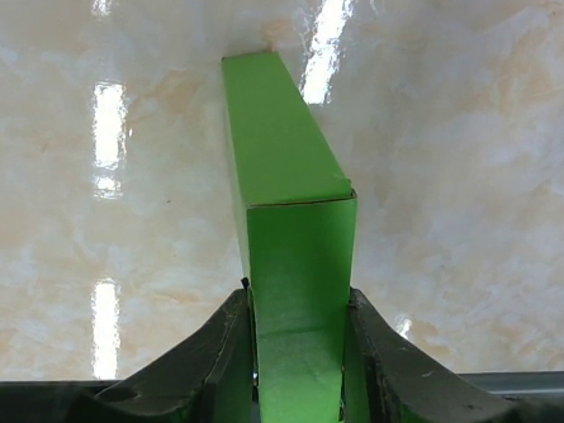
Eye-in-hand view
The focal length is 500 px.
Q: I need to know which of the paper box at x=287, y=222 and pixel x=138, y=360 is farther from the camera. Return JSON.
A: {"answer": "pixel x=138, y=360"}
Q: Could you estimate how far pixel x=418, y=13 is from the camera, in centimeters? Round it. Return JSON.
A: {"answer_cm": 22}
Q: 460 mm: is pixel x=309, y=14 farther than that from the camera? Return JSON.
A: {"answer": false}
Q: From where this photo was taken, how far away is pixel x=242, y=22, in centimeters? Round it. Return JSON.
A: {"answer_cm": 21}
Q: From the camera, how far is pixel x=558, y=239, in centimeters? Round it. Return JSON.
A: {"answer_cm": 31}
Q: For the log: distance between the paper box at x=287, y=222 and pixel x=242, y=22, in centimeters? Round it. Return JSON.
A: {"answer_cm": 13}
